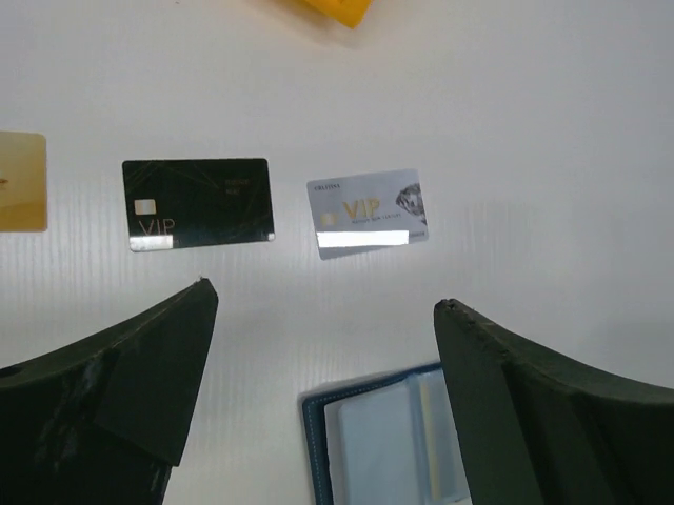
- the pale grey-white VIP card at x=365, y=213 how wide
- 5 cm, roughly.
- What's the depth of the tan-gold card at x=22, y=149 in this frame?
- 22 cm, roughly.
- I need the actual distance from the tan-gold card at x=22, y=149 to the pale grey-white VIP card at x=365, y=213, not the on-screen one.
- Around 20 cm, point to point.
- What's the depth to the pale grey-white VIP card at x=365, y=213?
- Its depth is about 29 cm.
